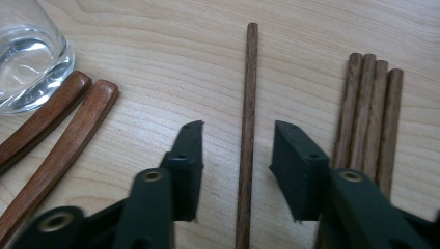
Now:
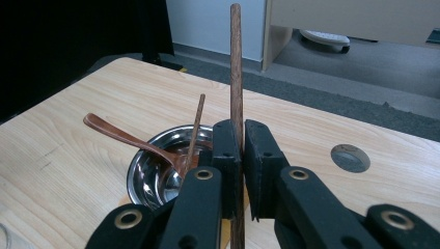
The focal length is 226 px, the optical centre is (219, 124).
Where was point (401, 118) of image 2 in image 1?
out of view
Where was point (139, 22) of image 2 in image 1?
out of view
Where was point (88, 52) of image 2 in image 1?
out of view
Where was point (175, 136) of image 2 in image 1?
out of view
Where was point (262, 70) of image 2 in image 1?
out of view
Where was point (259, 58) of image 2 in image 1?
out of view
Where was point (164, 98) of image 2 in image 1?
out of view
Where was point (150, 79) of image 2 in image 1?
out of view
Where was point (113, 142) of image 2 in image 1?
out of view
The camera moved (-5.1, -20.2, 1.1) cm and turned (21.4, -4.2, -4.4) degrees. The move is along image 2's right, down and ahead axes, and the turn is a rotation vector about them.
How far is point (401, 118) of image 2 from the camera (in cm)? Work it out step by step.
In image 1: out of view, so can't triangulate
Estimated depth ≈ 116.6 cm
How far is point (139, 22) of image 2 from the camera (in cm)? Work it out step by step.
In image 1: out of view, so can't triangulate
Estimated depth ≈ 136.5 cm
